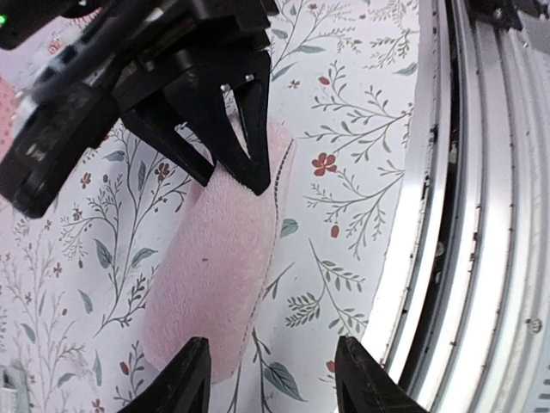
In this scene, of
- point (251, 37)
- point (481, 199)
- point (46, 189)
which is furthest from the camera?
point (481, 199)

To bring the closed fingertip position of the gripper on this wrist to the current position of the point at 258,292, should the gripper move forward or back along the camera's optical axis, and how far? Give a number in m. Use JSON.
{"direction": "forward", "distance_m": 0.057}

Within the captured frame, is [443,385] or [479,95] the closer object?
[443,385]

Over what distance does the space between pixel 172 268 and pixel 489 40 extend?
0.35 meters

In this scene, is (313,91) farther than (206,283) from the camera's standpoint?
Yes

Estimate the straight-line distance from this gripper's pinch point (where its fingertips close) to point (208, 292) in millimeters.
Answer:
50

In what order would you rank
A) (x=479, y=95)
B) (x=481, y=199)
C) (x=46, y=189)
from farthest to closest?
(x=479, y=95) → (x=481, y=199) → (x=46, y=189)

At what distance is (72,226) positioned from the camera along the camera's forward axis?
0.24 m

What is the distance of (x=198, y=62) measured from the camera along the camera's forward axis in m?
0.11

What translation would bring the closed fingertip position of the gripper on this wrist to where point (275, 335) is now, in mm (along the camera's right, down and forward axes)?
(2, 33, 79)

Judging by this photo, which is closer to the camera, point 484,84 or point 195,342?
point 195,342

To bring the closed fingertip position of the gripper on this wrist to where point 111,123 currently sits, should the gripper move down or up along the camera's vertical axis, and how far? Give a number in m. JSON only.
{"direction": "up", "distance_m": 0.080}

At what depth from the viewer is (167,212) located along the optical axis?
0.22 metres

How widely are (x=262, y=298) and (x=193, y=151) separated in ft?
0.33

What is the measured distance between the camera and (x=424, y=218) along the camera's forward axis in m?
0.18

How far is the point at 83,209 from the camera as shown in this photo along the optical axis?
0.24 m

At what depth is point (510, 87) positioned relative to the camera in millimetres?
193

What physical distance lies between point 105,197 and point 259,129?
6.65 inches

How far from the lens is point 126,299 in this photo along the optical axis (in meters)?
0.20

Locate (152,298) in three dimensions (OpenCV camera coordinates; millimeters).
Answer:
(-61, 48, 134)

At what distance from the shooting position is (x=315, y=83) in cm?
23.0

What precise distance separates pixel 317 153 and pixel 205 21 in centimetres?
13.2

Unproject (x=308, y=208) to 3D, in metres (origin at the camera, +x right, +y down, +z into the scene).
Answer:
(0.024, 0.004, 0.196)

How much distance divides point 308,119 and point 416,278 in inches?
5.52

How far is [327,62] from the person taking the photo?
237 mm

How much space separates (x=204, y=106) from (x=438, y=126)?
7.44 inches

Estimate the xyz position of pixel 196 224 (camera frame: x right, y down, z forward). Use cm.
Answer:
(-3.9, 1.1, 14.5)
